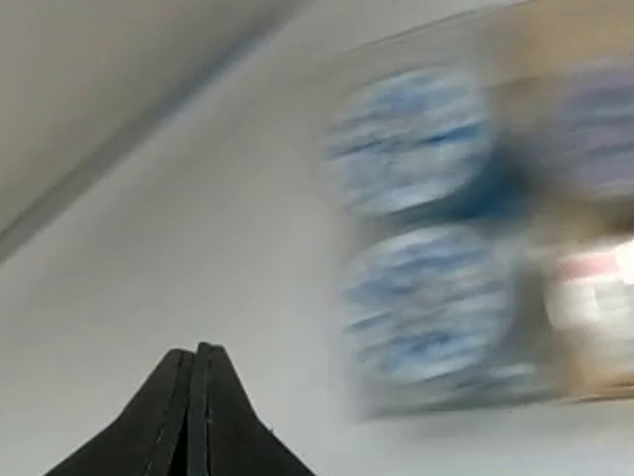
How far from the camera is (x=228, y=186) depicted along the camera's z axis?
1.459ft

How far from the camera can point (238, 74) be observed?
45.8 cm

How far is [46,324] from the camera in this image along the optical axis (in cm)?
46.8

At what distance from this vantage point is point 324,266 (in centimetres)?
41.5

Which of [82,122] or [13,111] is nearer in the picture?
[13,111]

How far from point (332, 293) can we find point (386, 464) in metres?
0.09

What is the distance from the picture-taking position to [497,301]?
31.7 centimetres

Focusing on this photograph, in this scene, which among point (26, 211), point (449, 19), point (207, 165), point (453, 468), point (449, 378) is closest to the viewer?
point (449, 378)

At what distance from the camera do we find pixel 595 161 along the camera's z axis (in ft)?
1.08

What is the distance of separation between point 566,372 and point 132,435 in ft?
0.92

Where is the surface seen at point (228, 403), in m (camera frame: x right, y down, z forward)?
(-0.012, 0.023, 0.112)

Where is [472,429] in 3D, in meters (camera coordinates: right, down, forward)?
(0.068, 0.085, 0.375)

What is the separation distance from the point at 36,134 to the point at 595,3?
302 mm

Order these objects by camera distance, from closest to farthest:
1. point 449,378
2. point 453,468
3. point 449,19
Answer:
point 449,378 → point 453,468 → point 449,19

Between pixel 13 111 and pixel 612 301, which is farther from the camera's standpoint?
pixel 13 111

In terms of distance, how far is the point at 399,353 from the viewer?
1.035 feet

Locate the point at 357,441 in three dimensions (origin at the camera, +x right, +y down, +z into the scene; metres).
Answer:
(0.019, 0.096, 0.391)

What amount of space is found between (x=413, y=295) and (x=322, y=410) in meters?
0.11

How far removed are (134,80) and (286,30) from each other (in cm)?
9.4

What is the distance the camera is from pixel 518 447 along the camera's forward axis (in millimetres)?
367

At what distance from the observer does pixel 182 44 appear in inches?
18.58

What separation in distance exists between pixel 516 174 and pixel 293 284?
0.13 meters

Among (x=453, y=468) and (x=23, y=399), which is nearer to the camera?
(x=453, y=468)
